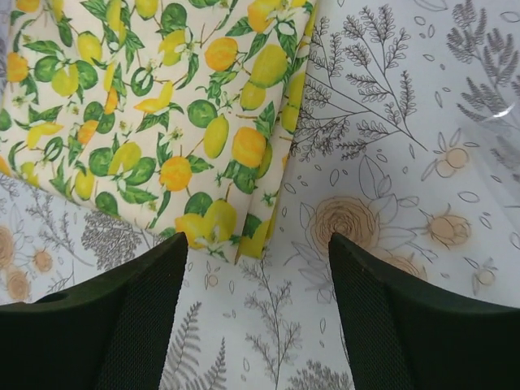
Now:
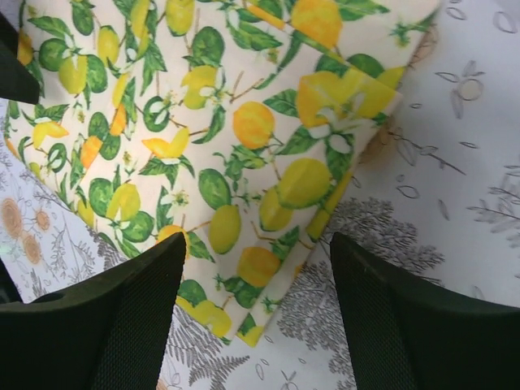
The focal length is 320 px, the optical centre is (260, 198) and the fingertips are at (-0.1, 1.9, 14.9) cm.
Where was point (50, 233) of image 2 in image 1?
[50, 276]
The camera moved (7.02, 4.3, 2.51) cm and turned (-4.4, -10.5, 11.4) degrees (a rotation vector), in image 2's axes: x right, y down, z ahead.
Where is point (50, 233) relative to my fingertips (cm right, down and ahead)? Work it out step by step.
Same point in image 1: (50, 276)
Lens distortion: small
Without the rotation = (50, 276) rotated by (4.4, 10.5, -11.4) degrees = (143, 275)
Shift in x = 143 - 50 = 93 px
Pixels from centre = 143 - 260 = -117 px
Depth = (focal length * move right - pixels from centre * move ahead) / shift = (320 * 7.02 - (-117) * 2.51) / 93 = (2246.4 - (-293.67)) / 93 = 2540.07 / 93 = 27.3 cm
Right of the camera ≈ -18.1 cm
Down from the camera ≈ 3.0 cm
Offset = (right, down, depth) - fingertips = (-18.1, 3.0, 27.3) - (-0.1, 1.9, 14.9) = (-18.0, 1.1, 12.4) cm
Is that point where the fingertips would close? no
